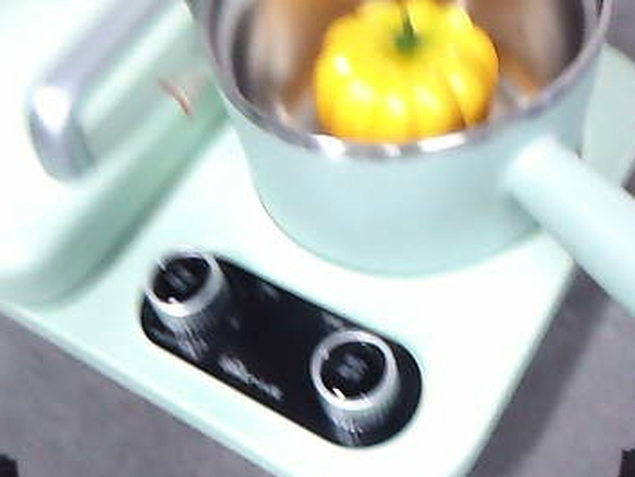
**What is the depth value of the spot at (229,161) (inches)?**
around 16 inches

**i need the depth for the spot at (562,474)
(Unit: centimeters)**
around 35 centimeters

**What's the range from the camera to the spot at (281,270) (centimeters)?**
around 36 centimeters

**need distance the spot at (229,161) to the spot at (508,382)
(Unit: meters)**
around 0.17 meters

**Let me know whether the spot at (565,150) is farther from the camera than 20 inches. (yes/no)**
no

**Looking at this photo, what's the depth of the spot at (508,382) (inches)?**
around 12 inches

